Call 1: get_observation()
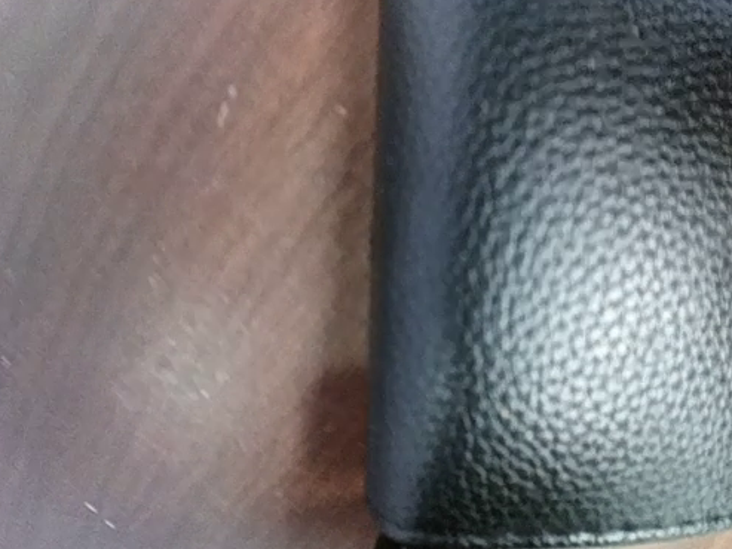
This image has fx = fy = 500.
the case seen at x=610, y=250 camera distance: 6 cm
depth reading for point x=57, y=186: 9 cm
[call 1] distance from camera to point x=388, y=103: 7 cm
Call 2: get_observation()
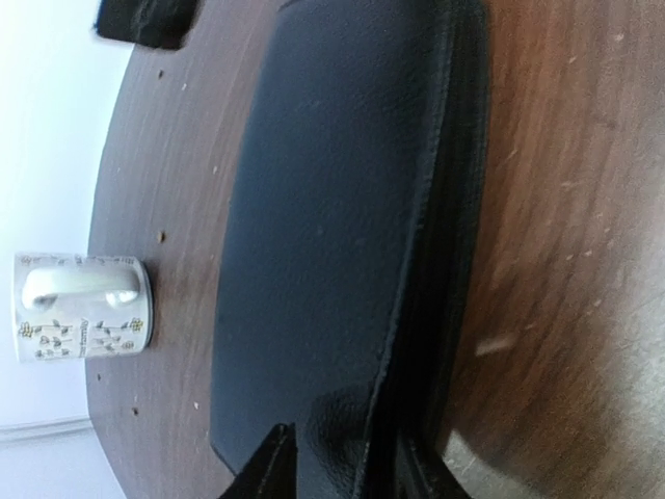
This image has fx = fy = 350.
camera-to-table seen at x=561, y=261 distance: 9 cm
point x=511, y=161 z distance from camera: 10 cm
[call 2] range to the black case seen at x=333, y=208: 12 cm
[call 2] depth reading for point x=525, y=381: 9 cm
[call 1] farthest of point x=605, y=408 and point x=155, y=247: Point x=155, y=247
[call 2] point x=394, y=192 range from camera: 10 cm
